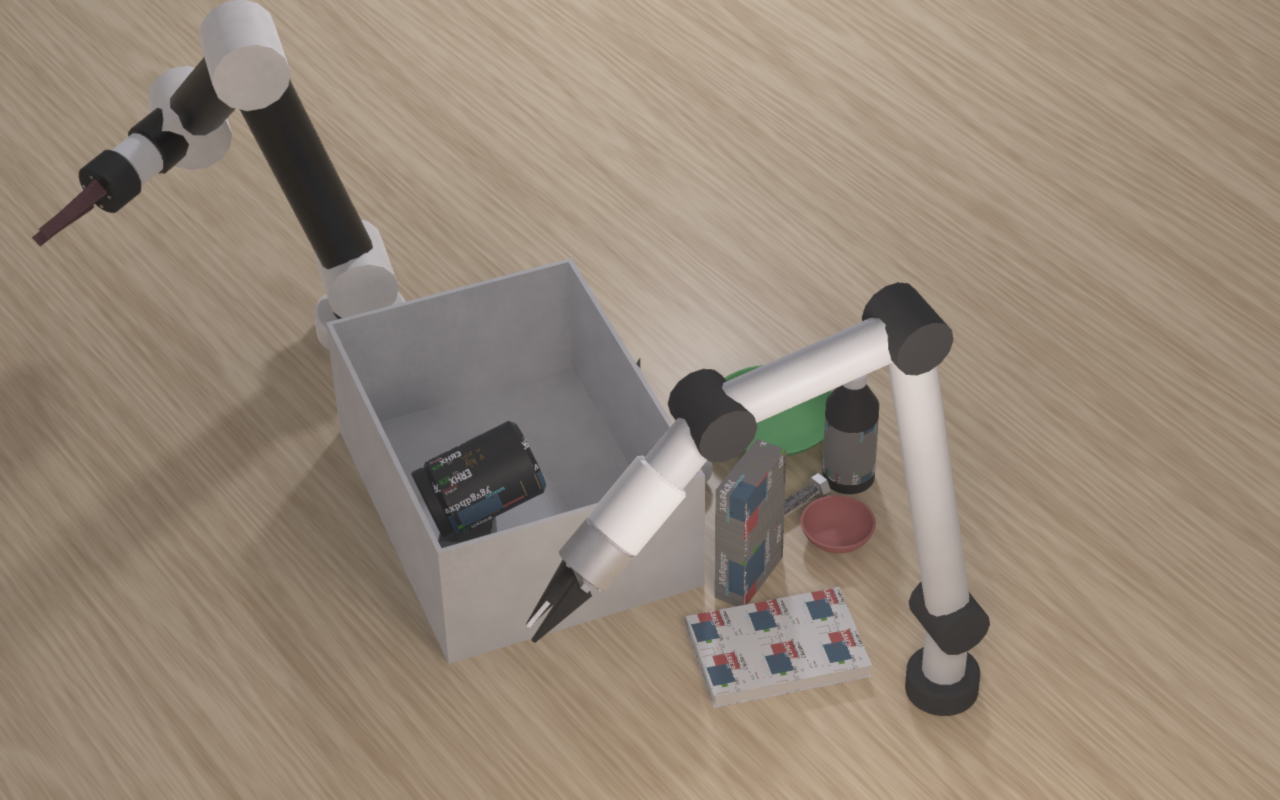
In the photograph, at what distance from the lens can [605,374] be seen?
2.961 meters

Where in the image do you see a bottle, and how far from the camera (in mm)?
(850, 437), 2870 mm

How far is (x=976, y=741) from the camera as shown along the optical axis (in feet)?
8.710

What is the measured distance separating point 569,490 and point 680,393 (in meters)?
0.637

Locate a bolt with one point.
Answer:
(808, 492)

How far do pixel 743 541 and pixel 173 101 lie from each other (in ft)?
2.864

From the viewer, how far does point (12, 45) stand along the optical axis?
11.923ft

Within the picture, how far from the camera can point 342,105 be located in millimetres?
3514

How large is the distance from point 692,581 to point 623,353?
0.269 m

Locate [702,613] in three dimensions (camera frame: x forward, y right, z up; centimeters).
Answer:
(277.0, 6.8, -23.2)

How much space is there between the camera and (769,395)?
7.560ft

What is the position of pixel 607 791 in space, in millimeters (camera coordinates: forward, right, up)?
(2613, -33, -402)

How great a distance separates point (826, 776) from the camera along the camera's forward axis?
2623 millimetres

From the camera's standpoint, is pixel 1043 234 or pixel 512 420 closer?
pixel 512 420

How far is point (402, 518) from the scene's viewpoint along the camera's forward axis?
2776mm

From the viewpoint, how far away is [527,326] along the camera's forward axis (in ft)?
9.917

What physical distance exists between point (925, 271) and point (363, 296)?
715 mm

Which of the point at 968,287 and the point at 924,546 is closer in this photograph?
the point at 924,546

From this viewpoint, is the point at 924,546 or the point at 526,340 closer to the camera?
the point at 924,546
